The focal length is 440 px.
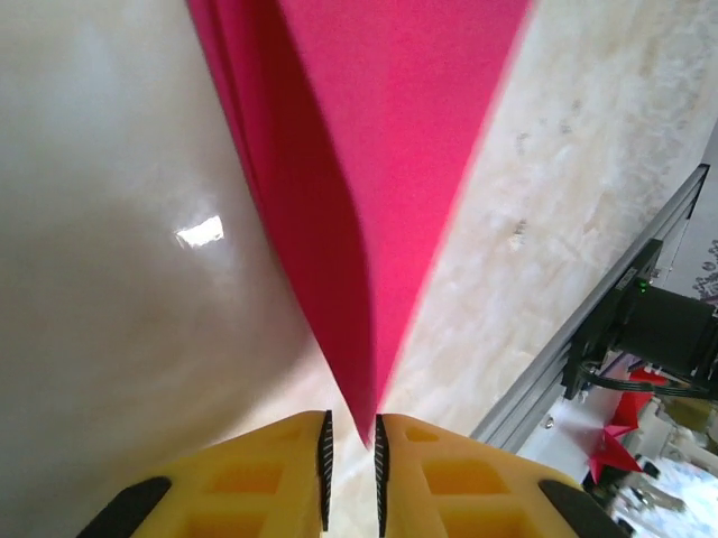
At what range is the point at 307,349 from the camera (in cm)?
10.5

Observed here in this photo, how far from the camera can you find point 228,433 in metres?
0.095

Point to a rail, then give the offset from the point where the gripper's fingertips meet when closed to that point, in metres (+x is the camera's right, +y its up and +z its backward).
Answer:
[552, 359], offset (0.134, -0.024, -0.201)

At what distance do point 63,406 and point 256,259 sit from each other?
0.039 metres

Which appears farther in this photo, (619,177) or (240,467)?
(619,177)

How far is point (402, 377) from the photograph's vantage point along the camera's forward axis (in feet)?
0.476

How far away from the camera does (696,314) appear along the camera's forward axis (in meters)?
0.341

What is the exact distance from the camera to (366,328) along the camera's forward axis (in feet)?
0.301

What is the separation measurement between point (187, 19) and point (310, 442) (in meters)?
0.068

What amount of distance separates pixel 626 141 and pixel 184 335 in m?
0.261

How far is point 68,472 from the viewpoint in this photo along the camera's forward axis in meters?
0.071

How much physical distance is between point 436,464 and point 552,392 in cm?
29.5

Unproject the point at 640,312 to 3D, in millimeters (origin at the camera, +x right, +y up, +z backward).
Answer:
(237, -32, -360)

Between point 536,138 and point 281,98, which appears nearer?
point 281,98

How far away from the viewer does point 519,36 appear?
0.123m

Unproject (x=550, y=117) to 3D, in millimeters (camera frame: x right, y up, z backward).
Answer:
(72, 57, -159)

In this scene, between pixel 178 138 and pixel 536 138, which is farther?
pixel 536 138

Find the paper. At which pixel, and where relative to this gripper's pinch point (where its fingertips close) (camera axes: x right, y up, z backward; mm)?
(371, 169), offset (3, 54, 7)

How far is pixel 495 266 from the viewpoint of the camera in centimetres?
16.9
